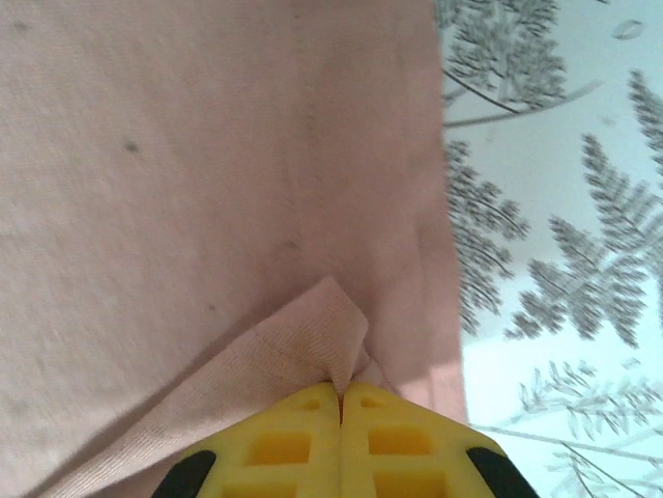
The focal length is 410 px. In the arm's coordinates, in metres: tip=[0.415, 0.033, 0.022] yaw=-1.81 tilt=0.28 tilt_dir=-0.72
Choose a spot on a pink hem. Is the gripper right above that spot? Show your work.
Pink hem: at (311, 332)
Where the gripper would land: (334, 383)
Gap right in the picture ~ -0.005 m
Gap up in the picture ~ 0.017 m
Picture right, in the arm's axes = (cos(yaw), sin(yaw)) = (cos(-1.81), sin(-1.81)) = (-0.237, -0.972)
Picture up, in the arm's axes = (-sin(yaw), cos(yaw)) = (0.972, -0.237)
Move = gap right * picture right + gap up * picture up = -0.005 * (-0.237, -0.972) + 0.017 * (0.972, -0.237) = (0.018, 0.001) m
New position = tip + move = (0.415, 0.033) + (0.018, 0.001) = (0.433, 0.034) m
Length of the move = sqrt(0.018**2 + 0.001**2) = 0.018 m
Lined up (within 0.02 m)? 0.018 < 0.02, so yes
